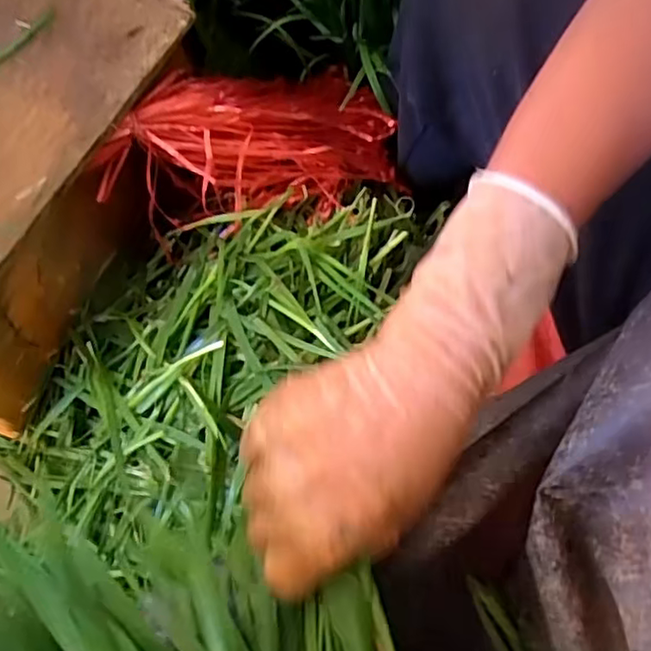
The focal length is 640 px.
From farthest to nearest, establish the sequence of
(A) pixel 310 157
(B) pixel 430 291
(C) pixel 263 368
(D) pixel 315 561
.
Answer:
(A) pixel 310 157 > (C) pixel 263 368 > (B) pixel 430 291 > (D) pixel 315 561

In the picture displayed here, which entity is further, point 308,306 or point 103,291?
point 103,291

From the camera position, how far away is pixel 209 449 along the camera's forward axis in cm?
52.2

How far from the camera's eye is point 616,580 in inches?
9.85

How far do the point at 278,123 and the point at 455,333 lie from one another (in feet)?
1.495

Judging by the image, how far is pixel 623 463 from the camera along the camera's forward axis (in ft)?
0.830

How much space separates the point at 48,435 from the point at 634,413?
2.087 ft

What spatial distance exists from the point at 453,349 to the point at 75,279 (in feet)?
1.728

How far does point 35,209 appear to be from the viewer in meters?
0.571

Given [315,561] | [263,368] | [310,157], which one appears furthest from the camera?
[310,157]

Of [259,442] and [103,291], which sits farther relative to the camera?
[103,291]

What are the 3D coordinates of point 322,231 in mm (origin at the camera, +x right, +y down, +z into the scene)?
(-3, -87, 593)

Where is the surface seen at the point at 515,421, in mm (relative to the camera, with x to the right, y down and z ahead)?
(91, 46, 306)

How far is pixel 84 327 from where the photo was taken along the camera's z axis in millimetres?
705

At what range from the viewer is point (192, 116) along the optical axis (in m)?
0.636

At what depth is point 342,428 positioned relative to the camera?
0.866 feet

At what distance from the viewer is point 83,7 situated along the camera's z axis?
0.625 m

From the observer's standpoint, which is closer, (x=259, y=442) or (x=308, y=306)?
(x=259, y=442)

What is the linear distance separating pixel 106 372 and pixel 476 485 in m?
0.441

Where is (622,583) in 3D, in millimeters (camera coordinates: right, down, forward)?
(116, 101, 248)

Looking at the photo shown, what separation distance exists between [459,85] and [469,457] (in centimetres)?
28.5

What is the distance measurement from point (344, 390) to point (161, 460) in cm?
33.4

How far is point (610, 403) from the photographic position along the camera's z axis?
0.249 meters
